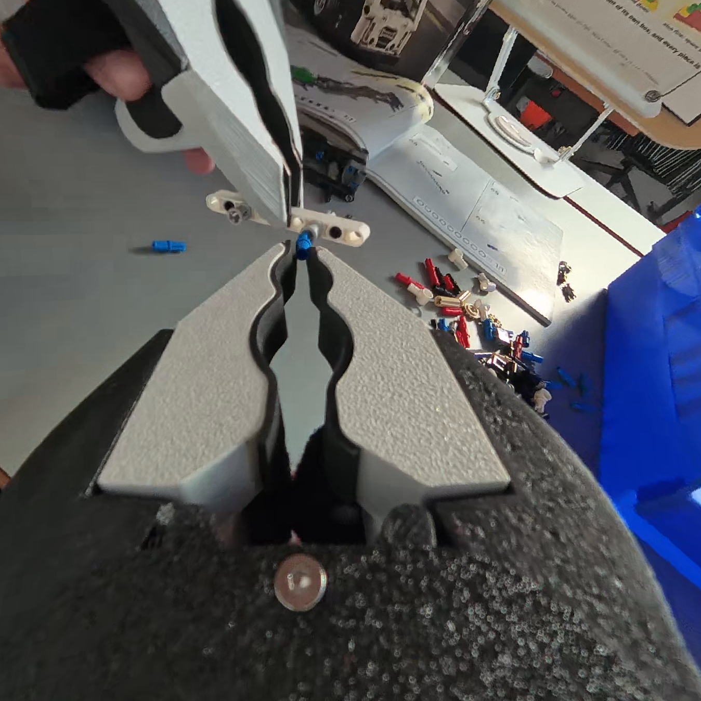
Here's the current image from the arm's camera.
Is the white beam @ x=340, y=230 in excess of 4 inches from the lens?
yes

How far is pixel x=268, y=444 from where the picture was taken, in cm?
7.5 centimeters

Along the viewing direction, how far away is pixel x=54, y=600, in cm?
4.9 centimeters

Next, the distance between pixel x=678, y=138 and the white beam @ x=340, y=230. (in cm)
44.6 centimeters

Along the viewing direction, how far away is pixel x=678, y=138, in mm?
421 millimeters

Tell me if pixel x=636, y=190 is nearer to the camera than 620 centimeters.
yes

